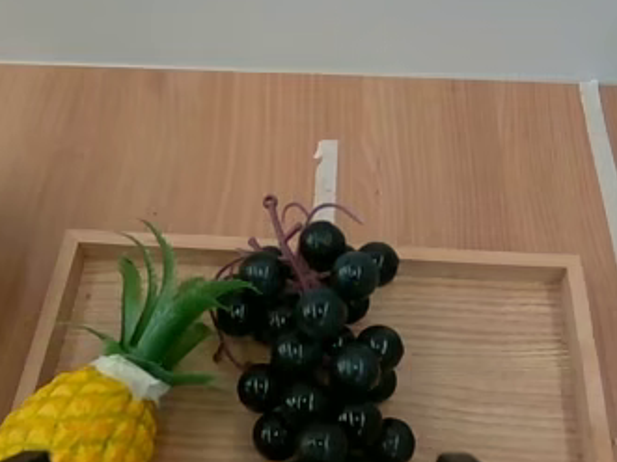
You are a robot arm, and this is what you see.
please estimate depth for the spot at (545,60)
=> 45.6 cm.
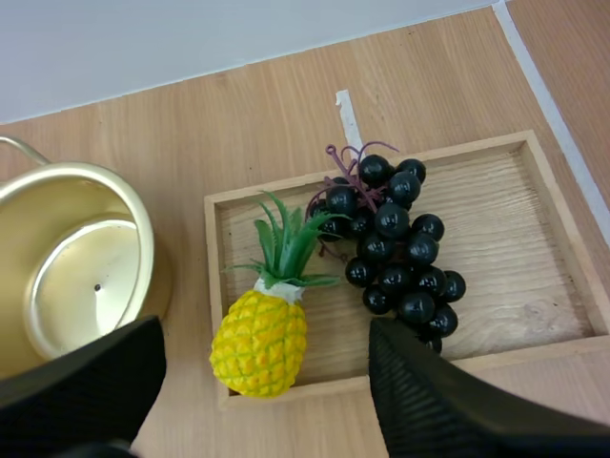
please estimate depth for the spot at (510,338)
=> 24.8 cm.
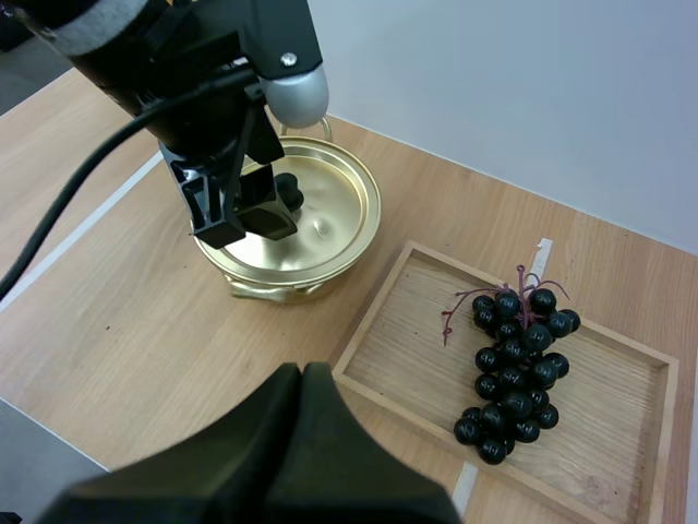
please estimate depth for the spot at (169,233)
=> 44.9 cm.
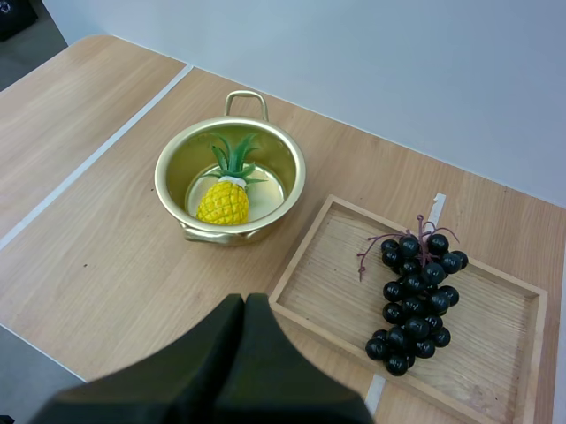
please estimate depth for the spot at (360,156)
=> 49.0 cm.
